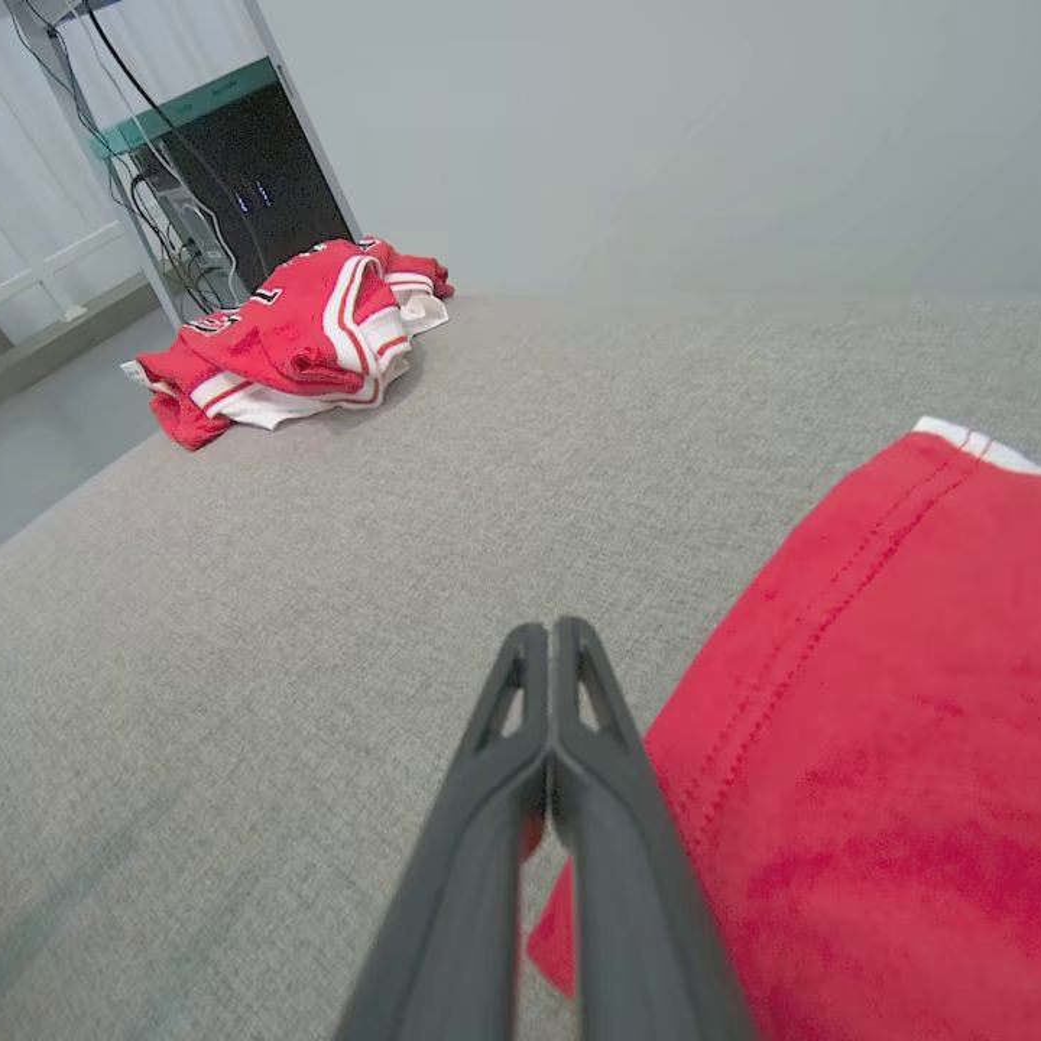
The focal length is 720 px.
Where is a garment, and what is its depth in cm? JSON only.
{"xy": [292, 356], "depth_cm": 34.4}
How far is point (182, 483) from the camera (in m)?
0.374
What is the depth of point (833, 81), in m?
0.517
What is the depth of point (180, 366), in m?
0.423
